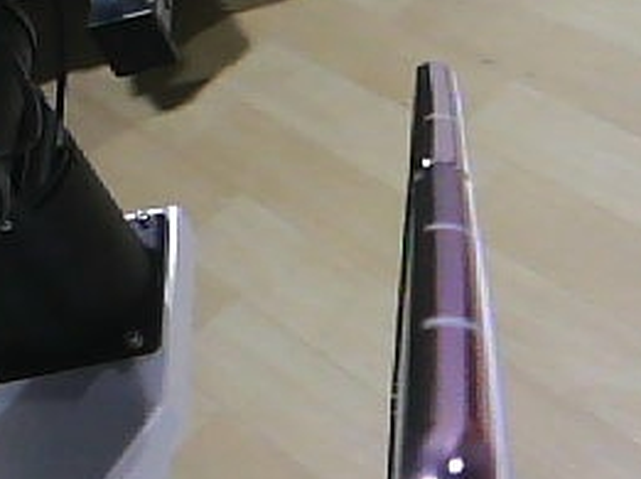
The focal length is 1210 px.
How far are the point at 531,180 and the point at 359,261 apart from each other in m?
0.253

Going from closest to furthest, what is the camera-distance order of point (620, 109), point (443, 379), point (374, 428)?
point (443, 379) < point (374, 428) < point (620, 109)

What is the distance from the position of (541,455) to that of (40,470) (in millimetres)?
904

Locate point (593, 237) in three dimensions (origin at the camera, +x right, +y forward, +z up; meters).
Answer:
(0.344, 1.513, 0.003)

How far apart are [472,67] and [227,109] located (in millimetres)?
378

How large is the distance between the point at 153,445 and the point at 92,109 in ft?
4.820

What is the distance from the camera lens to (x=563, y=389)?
1385 mm

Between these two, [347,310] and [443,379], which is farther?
[347,310]

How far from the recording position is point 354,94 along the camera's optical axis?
1.806 meters

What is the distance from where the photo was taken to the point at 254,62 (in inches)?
75.35

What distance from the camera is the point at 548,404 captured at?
138.0cm

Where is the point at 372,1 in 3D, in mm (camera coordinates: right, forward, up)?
(83, 1927, 374)

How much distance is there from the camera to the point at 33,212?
0.489 meters

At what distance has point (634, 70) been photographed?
1.673 m

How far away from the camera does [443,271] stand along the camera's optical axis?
0.135 metres

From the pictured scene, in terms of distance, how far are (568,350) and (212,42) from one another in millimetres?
846

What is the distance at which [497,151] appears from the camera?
5.420ft

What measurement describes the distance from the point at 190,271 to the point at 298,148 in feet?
3.906

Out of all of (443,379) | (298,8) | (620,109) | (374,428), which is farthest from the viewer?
(298,8)

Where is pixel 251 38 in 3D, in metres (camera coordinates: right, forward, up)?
(-0.106, 1.952, 0.317)

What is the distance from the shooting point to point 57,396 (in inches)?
21.40

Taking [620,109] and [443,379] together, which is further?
[620,109]
